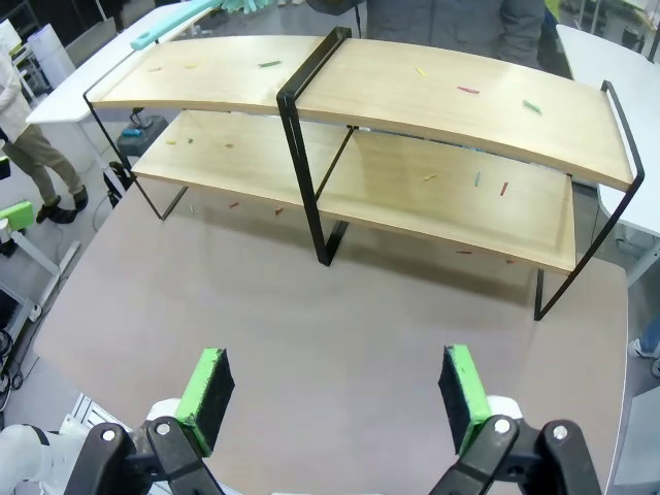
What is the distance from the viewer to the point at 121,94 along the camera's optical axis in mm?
506

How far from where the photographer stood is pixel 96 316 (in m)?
0.681

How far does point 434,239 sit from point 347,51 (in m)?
0.292

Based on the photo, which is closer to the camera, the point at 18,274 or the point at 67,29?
the point at 18,274

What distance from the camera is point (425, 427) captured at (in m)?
0.510

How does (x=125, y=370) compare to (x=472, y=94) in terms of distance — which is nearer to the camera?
(x=472, y=94)

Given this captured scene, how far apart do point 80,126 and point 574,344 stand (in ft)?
6.402

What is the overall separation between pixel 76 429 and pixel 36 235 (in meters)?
2.060

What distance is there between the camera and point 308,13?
334.1 centimetres

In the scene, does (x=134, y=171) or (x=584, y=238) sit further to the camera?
(x=584, y=238)

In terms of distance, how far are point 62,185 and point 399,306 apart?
107.98 inches

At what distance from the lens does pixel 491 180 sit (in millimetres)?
544

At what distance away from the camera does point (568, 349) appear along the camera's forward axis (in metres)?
0.533

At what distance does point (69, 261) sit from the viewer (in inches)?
73.22

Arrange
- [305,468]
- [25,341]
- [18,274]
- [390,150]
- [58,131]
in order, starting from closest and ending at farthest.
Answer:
[305,468], [390,150], [25,341], [18,274], [58,131]

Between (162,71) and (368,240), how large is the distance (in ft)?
1.574

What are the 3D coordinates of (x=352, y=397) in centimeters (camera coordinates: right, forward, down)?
(3.3, 55.1, 22.4)

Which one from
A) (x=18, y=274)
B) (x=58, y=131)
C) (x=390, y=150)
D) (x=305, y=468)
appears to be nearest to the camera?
(x=305, y=468)

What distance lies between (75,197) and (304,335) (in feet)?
7.313

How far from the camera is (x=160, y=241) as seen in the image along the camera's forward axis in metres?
0.763

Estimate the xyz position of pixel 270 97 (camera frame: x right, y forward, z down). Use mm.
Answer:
(-73, 422, -190)

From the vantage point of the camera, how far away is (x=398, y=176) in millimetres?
569

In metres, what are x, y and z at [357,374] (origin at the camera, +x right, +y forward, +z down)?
(0.042, 0.569, 0.193)
